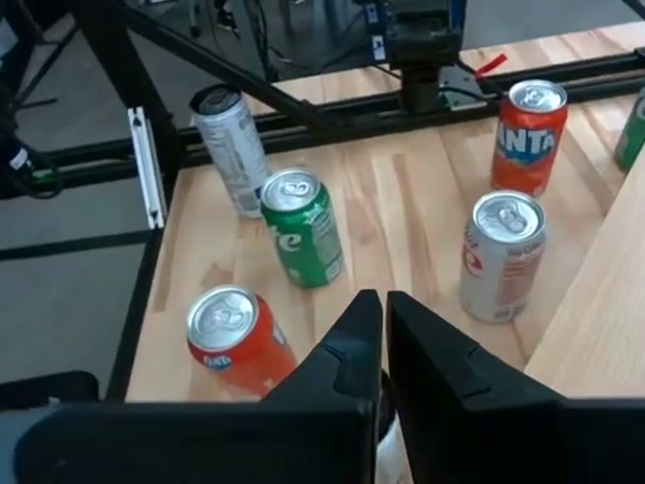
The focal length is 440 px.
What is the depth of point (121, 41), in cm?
49.4
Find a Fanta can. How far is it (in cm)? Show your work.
Location: (532, 114)
Edge pixels: (497, 130), (558, 142)
Size in the image = √((558 − 497)² + (142 − 130)²) = 62 px
True size ≈ 6.0 cm
Depth = focal length × true size / size in the image = 440 × 6.0 / 62 = 42.6 cm
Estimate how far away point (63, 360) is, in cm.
143.1
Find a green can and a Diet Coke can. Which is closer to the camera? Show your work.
Green can: pixel (293, 194), depth ≈ 38.7 cm
Diet Coke can: pixel (505, 229), depth ≈ 33.3 cm
Comparison: 33.3 < 38.7
Answer: Diet Coke can
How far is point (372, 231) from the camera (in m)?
0.507
